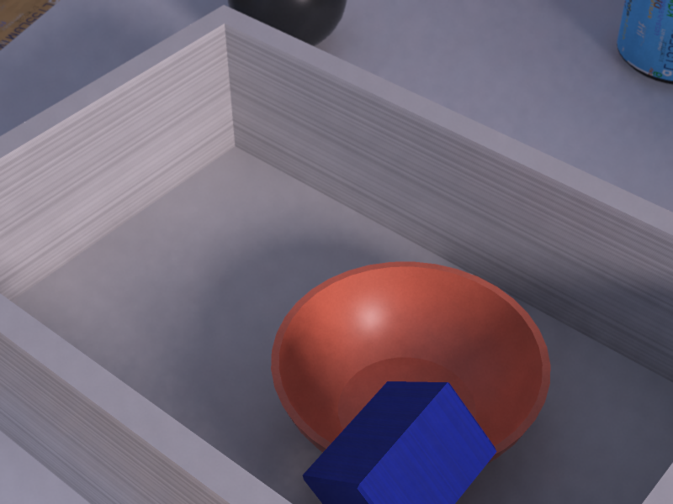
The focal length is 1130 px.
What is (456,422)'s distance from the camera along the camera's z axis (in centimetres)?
35.6

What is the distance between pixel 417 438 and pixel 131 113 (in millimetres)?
225

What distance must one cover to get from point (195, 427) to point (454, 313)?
0.114 m

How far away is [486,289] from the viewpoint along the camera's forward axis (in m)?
0.448

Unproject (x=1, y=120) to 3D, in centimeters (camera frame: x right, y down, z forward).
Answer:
(-17.7, -6.9, 59.3)

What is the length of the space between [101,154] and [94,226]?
1.45 inches

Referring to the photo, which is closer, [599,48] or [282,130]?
[282,130]

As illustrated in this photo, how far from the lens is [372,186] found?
515 millimetres

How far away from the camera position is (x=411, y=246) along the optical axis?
1.693 feet

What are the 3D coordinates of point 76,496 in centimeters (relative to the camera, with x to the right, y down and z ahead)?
(-9.7, 9.2, 42.2)

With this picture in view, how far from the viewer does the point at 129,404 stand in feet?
1.176

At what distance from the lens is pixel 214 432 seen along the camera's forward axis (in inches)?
17.31

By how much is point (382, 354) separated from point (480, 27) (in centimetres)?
26.9

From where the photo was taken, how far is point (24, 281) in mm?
493

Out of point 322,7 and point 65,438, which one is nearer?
point 65,438

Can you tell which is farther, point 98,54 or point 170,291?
point 98,54

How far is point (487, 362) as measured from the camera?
0.449 meters
